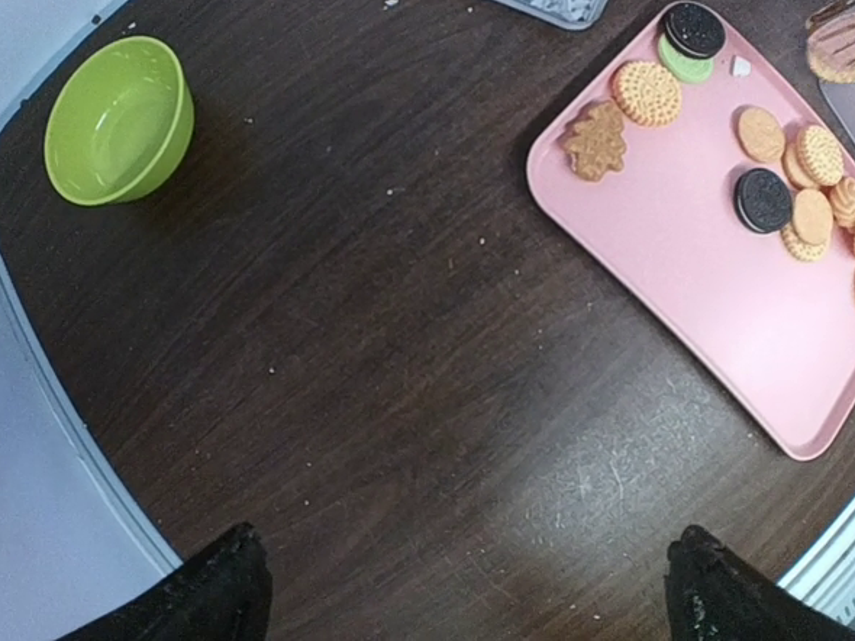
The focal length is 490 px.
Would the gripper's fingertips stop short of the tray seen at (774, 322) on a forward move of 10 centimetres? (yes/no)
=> Yes
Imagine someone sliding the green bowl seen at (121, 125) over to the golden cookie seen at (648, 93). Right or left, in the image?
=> right
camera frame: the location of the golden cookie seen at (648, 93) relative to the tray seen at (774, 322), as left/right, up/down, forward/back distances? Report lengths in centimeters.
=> left: 9.6, up: 15.1, back: 1.0
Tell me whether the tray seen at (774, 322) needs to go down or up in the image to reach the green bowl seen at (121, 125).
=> up
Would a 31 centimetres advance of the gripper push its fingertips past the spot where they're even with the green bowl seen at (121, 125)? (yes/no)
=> Yes
